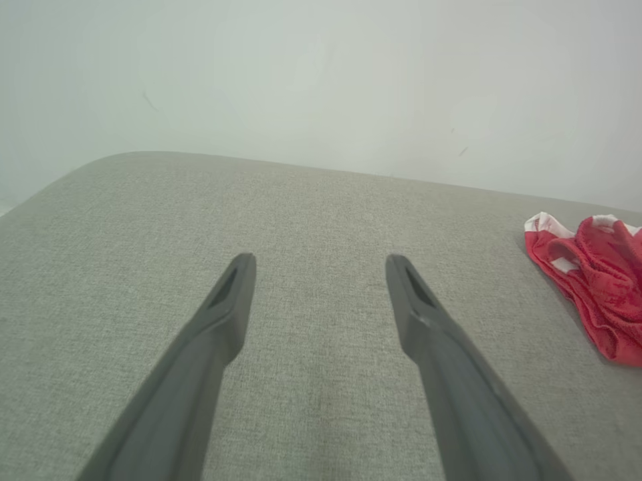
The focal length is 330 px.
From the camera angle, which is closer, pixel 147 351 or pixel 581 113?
pixel 147 351

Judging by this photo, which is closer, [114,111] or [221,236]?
[221,236]

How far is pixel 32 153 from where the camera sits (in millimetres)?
640

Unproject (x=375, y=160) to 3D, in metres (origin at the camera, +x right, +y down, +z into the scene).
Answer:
(0.106, -0.157, 0.640)

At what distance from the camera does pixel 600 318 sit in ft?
0.75

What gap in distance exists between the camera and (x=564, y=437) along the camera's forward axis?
17.7 cm

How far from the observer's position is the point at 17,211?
315 millimetres

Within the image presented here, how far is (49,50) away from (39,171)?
25.6 cm

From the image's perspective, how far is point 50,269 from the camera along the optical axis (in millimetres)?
237

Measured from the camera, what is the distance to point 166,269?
24.5 cm

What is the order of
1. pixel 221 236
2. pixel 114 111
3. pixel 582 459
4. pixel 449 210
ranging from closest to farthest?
pixel 582 459
pixel 221 236
pixel 449 210
pixel 114 111

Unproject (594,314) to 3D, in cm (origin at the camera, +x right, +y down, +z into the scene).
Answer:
(20.1, 5.4, 23.4)

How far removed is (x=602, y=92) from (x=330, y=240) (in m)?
0.61

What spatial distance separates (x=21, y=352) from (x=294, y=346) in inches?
6.57

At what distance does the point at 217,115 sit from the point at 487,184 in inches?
21.46

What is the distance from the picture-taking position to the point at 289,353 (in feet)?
0.66

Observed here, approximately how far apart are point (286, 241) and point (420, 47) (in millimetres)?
450

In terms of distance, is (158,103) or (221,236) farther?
(158,103)

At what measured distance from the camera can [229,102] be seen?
588 millimetres

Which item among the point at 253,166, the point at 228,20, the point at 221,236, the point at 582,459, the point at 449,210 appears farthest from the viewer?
the point at 228,20

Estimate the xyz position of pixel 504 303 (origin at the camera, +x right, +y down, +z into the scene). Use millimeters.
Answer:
(143, 49, 252)

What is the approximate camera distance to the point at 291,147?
63.0cm

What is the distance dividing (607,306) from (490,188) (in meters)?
0.48
